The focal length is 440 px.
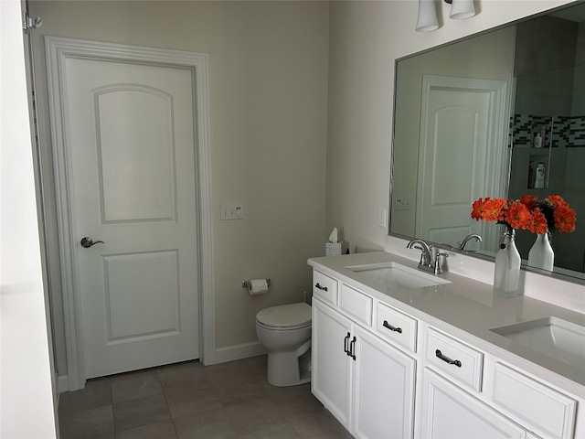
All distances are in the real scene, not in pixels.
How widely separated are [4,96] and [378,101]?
1.99m

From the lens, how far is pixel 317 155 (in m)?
3.30

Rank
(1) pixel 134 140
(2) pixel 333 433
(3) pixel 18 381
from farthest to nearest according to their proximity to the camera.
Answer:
1. (1) pixel 134 140
2. (2) pixel 333 433
3. (3) pixel 18 381

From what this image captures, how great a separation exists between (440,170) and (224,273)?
1612mm

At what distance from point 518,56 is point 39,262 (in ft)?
6.63

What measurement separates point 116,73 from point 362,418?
2431 millimetres

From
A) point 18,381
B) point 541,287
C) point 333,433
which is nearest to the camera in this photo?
point 18,381

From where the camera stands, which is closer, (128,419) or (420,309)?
(420,309)

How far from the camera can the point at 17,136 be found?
1384mm

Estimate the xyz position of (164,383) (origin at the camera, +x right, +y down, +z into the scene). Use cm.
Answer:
(-84, 108, 286)

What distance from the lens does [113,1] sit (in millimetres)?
2607

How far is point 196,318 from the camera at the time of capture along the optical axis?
3.12m

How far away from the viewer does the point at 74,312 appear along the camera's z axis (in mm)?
2725

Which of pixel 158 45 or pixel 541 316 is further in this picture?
pixel 158 45

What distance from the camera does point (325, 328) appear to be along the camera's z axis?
2.39m

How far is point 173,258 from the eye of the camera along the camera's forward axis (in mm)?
3006

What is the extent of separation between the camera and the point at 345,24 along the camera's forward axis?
299cm

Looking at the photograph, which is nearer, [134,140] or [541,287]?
[541,287]

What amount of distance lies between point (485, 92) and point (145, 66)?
2023mm

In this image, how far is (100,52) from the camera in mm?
2605

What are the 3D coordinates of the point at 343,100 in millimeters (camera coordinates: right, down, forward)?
(358, -842, 3076)

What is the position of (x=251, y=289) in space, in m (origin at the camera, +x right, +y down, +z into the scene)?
(-0.29, 0.50, 3.11)

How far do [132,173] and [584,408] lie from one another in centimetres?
259
